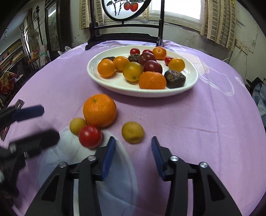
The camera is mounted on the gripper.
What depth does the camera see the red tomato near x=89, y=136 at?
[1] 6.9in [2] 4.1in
2
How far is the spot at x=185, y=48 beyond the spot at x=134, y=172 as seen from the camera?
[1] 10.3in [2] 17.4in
1
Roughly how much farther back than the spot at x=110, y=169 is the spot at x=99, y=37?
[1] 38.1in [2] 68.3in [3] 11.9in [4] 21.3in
3
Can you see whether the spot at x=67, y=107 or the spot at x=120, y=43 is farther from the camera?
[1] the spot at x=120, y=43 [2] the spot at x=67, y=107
1
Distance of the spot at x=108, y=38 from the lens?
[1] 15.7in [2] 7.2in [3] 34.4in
1
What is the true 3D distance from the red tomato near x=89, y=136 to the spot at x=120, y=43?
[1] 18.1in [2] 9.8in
1
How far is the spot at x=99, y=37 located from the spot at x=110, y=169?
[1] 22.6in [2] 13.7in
1
